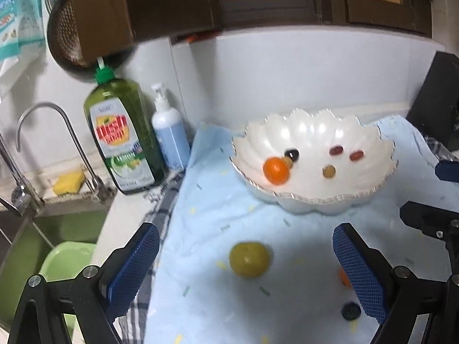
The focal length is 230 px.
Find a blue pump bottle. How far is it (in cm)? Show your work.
Location: (171, 132)
Edge pixels: (154, 132), (183, 122)
Size in pixels = sqrt((183 - 154)**2 + (132 - 122)**2) = 31 px
Real size ~ 5.8 cm
Depth = focal length * real size / size in pixels = 230 * 5.8 / 31 = 43.0 cm
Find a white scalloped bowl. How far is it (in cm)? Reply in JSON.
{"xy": [370, 147], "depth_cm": 38.3}
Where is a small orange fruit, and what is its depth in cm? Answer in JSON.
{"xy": [276, 170], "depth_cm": 35.9}
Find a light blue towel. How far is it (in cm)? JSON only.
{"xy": [233, 317], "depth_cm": 20.8}
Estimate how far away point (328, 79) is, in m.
0.46
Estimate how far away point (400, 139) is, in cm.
44.4
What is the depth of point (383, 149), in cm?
34.6
